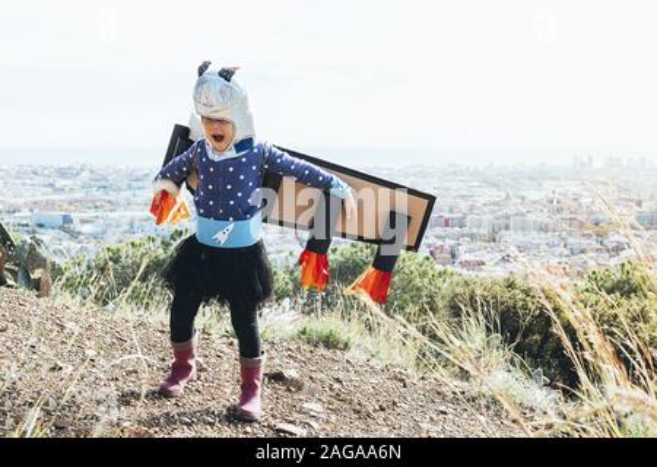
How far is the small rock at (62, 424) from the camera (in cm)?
300.3
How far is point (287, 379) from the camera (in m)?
3.672
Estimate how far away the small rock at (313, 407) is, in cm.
342.9
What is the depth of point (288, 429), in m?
3.141
